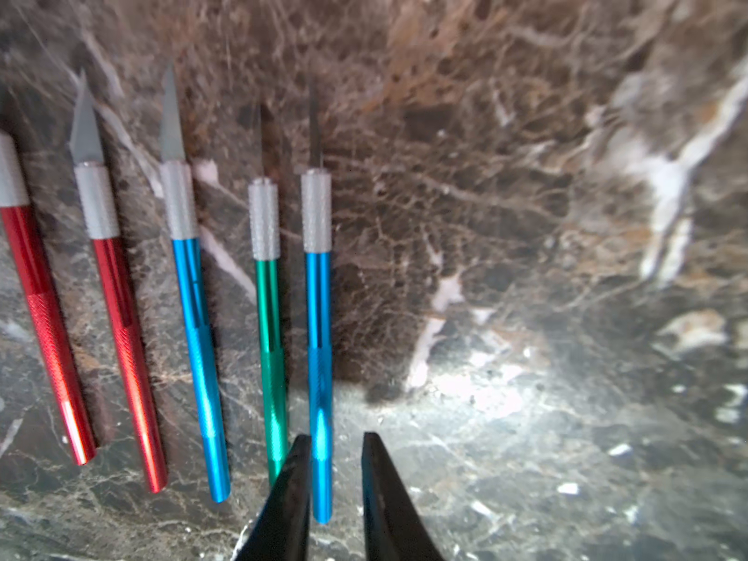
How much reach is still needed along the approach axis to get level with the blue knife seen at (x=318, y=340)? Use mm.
15 millimetres
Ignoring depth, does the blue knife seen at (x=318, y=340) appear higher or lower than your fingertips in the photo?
higher
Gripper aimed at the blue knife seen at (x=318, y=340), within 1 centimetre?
no
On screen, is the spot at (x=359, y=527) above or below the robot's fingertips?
below
